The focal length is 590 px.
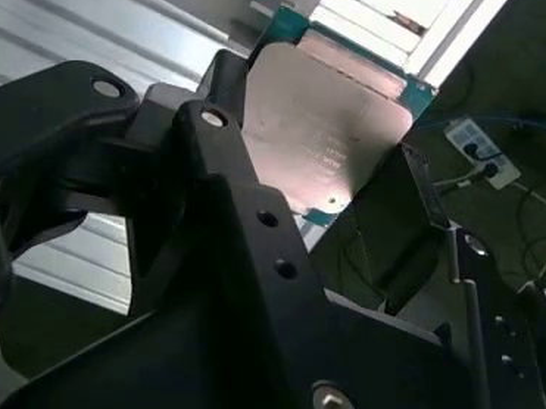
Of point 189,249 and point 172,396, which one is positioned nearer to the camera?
point 172,396

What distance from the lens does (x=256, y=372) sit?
69 mm

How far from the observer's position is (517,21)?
4.036ft

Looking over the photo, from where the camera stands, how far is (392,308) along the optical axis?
0.13m

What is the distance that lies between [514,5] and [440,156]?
0.41m

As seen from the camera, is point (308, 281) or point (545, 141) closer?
point (308, 281)

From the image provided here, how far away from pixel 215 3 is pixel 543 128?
118.9 centimetres

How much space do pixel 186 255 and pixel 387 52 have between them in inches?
15.18

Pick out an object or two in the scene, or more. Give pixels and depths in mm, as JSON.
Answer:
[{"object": "cpu", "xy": [325, 130], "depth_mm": 150}]

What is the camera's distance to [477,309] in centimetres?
9.8

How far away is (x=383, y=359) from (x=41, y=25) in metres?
0.43

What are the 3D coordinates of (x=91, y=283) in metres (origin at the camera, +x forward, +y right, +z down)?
(0.617, -0.188, 0.081)

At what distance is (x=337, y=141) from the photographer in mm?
152

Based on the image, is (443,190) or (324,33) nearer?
(324,33)

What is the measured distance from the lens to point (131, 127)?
10.8 centimetres

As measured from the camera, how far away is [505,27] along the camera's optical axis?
4.063ft

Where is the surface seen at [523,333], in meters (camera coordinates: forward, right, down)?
(0.099, 0.042, 0.021)

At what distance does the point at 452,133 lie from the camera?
55.61 inches
